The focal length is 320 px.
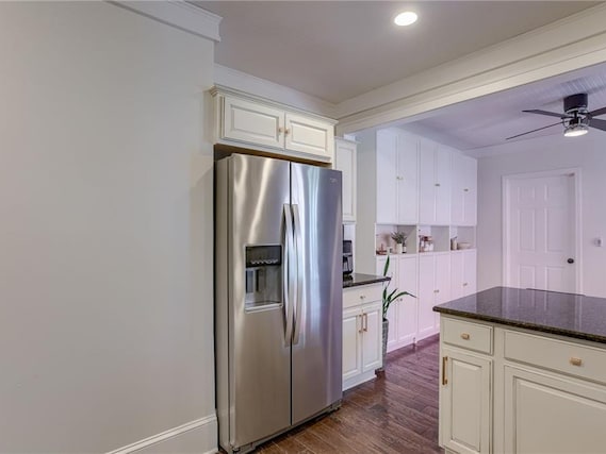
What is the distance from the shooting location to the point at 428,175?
13.6 ft

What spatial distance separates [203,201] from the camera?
2078 mm

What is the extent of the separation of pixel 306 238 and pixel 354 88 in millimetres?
1618

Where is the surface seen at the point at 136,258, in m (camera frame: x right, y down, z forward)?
(-0.92, 0.18, 1.81)

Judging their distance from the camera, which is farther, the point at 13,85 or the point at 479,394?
the point at 479,394

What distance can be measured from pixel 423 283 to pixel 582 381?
8.60 ft

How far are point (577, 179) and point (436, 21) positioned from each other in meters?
3.50

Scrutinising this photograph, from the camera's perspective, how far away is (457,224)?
4.67 metres

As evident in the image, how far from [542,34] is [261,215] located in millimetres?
2134

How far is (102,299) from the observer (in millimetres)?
1694

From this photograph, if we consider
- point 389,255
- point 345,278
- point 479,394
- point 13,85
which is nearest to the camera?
point 13,85

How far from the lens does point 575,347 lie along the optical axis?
57.7 inches

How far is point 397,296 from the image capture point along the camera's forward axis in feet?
11.3

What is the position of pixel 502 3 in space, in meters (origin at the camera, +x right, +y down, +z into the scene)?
(1.15, -1.29, 1.87)

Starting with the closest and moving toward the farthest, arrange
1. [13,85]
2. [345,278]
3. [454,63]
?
[13,85] → [454,63] → [345,278]

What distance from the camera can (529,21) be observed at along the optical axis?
2020mm

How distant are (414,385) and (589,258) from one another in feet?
9.85

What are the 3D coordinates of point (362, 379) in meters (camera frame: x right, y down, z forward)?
(0.55, 1.40, 2.98)

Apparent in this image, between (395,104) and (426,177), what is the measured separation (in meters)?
1.53

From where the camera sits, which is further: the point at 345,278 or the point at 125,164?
the point at 345,278

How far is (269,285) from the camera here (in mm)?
2218

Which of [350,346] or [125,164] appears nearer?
[125,164]

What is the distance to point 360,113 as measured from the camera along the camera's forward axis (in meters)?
3.15
